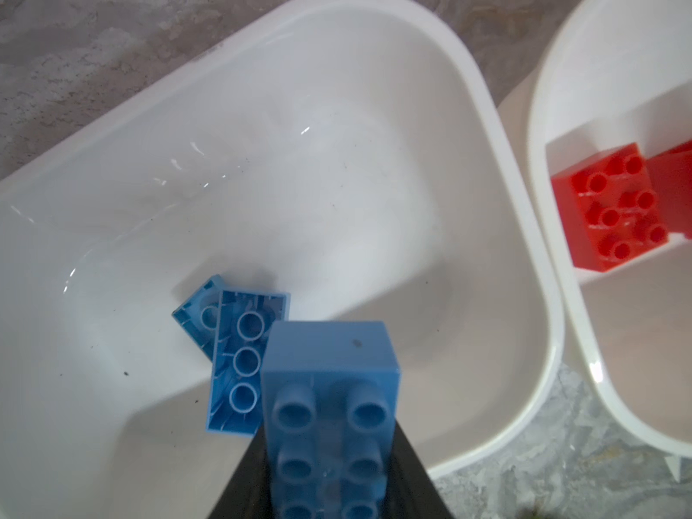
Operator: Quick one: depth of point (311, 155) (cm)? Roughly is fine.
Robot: 15 cm
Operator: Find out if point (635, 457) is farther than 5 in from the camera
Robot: yes
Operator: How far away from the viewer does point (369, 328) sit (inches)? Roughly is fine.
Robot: 3 in
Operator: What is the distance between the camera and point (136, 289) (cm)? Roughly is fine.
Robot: 16 cm
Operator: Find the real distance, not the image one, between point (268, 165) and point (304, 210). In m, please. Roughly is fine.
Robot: 0.03 m
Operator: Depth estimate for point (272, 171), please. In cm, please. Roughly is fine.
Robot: 15 cm
